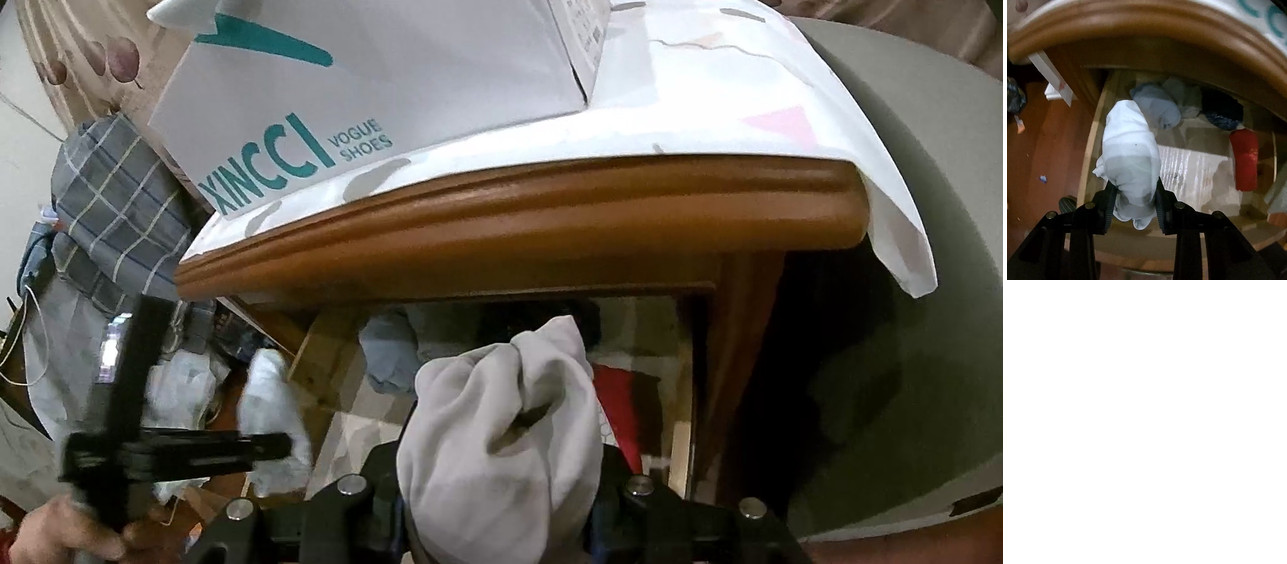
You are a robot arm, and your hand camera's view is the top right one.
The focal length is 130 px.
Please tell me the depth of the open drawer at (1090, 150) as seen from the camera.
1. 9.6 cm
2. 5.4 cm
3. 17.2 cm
3.
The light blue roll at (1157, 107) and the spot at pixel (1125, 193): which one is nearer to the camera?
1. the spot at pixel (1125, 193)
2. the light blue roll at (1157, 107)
1.
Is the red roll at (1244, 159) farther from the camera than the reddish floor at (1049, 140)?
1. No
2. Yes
1.
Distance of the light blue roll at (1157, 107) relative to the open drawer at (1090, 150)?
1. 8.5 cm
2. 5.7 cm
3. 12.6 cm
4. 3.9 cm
3.
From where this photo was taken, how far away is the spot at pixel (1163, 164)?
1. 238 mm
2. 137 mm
1.
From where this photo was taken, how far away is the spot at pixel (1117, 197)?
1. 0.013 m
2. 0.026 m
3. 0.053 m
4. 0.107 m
4.
